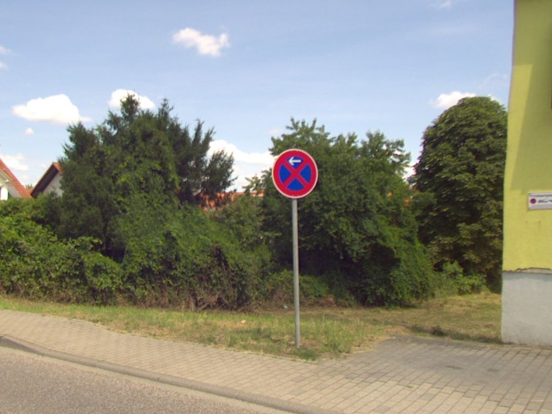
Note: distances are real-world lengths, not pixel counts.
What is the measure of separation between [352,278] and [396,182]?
16.2 ft

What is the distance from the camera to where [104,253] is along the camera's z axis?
20.7 m

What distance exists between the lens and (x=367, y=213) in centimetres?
2729

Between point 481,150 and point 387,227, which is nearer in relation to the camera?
point 387,227

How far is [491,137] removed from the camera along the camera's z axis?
1479 inches

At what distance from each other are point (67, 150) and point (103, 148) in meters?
3.69

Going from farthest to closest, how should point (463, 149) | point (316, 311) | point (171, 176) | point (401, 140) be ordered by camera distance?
point (463, 149) > point (401, 140) > point (316, 311) > point (171, 176)

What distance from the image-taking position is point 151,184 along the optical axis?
20683 mm

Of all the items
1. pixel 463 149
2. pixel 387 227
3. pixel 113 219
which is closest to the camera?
pixel 113 219

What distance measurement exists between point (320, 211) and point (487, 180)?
15316 millimetres

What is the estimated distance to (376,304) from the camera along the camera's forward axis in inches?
1120

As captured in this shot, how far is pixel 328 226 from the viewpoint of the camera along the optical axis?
84.5 feet

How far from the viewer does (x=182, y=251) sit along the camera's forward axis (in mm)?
20267

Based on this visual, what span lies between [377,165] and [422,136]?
8.84m

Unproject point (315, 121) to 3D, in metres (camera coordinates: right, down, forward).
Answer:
(2.10, -4.68, 33.23)

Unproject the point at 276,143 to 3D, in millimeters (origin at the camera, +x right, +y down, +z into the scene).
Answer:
(-84, -3467, 32427)

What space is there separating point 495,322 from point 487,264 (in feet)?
43.8

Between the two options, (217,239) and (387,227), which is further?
(387,227)

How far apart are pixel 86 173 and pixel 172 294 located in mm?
5650

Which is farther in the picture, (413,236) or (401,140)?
(401,140)

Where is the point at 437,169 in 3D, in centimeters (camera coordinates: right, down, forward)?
(1004, -232, 3908)

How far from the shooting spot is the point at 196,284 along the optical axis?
68.0ft

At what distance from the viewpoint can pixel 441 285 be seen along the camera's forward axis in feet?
114
